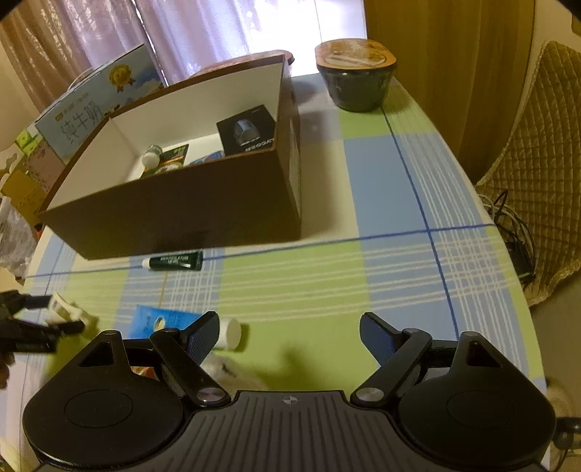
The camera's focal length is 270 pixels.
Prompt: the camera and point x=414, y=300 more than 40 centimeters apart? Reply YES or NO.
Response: NO

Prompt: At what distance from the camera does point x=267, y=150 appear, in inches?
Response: 7.2

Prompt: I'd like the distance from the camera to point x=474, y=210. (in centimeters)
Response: 24.9

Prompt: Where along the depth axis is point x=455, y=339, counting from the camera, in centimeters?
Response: 18.8

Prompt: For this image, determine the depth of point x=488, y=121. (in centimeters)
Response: 55.4

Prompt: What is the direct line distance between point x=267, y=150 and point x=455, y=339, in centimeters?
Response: 21.1

